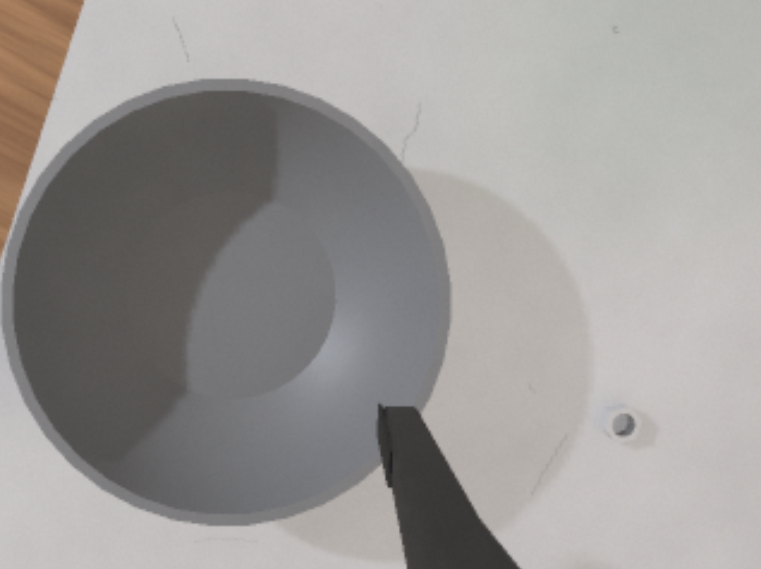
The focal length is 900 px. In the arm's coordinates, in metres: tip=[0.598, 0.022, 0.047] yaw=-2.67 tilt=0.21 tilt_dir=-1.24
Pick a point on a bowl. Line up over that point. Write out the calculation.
Bowl: at (223, 300)
Where the gripper would land: (216, 345)
Error right in the image ≈ 0.002 m
Error up in the image ≈ 0.013 m
Image right, in the arm's axes = (cos(yaw), sin(yaw)) = (cos(-2.67), sin(-2.67)) = (-0.891, -0.454)
Image up, in the arm's axes = (-sin(yaw), cos(yaw)) = (0.454, -0.891)
Move = error right × image right + error up × image up = 0.002 × (-0.891, -0.454) + 0.013 × (0.454, -0.891) = (0.004, -0.012) m
Target = tip + move = (0.598, 0.022) + (0.004, -0.012) = (0.602, 0.010) m
Length of the move = √(0.004² + (-0.012)²) = 0.013 m
Lined up before moving (within 0.02 m)? 0.013 < 0.02, so yes
